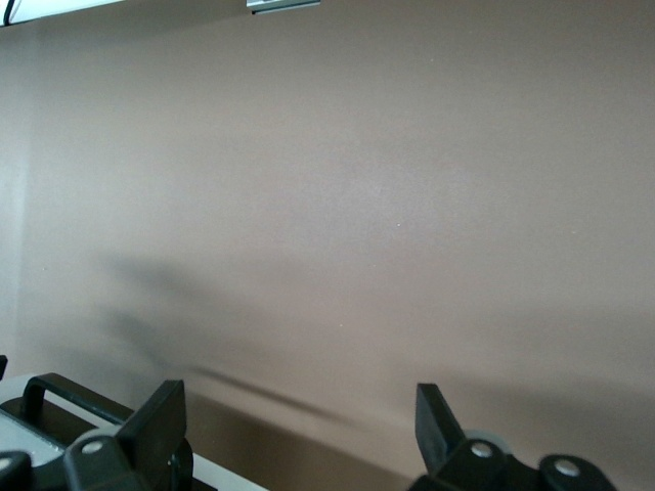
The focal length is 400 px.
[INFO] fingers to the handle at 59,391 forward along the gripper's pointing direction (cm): 12.0
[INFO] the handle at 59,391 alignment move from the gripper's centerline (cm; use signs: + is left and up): [+18.7, -6.0]
